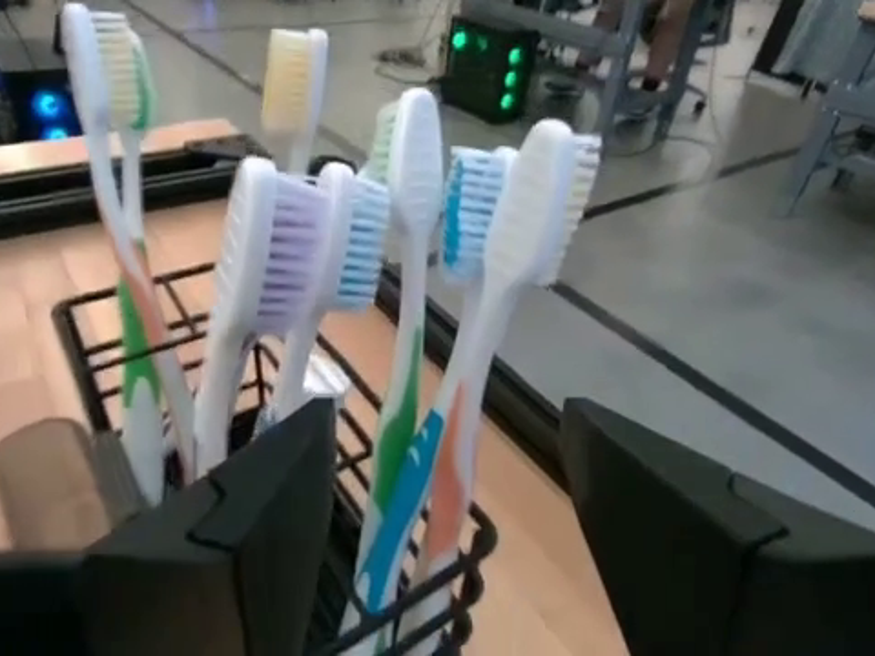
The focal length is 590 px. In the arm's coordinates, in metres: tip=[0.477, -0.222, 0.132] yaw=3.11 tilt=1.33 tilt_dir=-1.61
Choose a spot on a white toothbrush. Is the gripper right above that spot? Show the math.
White toothbrush: pixel (276, 221)
Going straight down, the gripper lands at: (434, 574)
Offset right in the picture ≈ -0.032 m
Offset up in the picture ≈ 0.009 m
Picture right, in the arm's axes = (cos(yaw), sin(yaw)) = (cos(3.11), sin(3.11)) = (-1.000, 0.032)
Picture up, in the arm's axes = (-sin(yaw), cos(yaw)) = (-0.032, -1.000)
Move = offset right × picture right + offset up × picture up = -0.032 × (-1.000, 0.032) + 0.009 × (-0.032, -1.000) = (0.032, -0.010) m
Goal = tip + move = (0.477, -0.222) + (0.032, -0.010) = (0.509, -0.232) m
Distance to move = √(0.032² + (-0.010)²) = 0.034 m
Lined up (within 0.02 m)? 0.034 ≥ 0.02, so no
